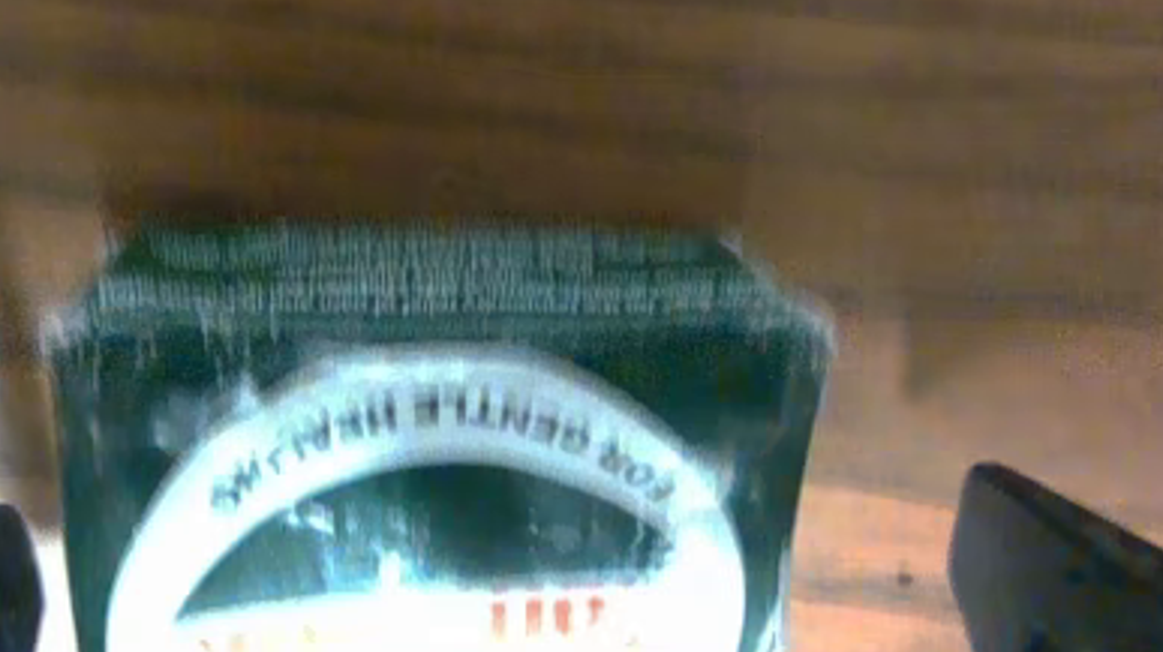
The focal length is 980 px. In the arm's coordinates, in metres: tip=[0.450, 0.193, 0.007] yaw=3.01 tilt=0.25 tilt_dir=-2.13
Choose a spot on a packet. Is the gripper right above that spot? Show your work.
Packet: at (434, 437)
Going straight down, the gripper lands at: (467, 575)
Gap right in the picture ≈ -0.003 m
Gap up in the picture ≈ 0.018 m
Picture right, in the arm's axes = (cos(yaw), sin(yaw)) = (cos(3.01), sin(3.01)) = (-0.991, 0.131)
Picture up, in the arm's axes = (-sin(yaw), cos(yaw)) = (-0.131, -0.991)
Move = gap right · picture right + gap up · picture up = -0.003 · (-0.991, 0.131) + 0.018 · (-0.131, -0.991) = (0.001, -0.018) m
Goal = tip + move = (0.450, 0.193) + (0.001, -0.018) = (0.451, 0.175) m
Distance to move = √(0.001² + (-0.018)²) = 0.018 m
Lined up (within 0.02 m)? 0.018 < 0.02, so yes
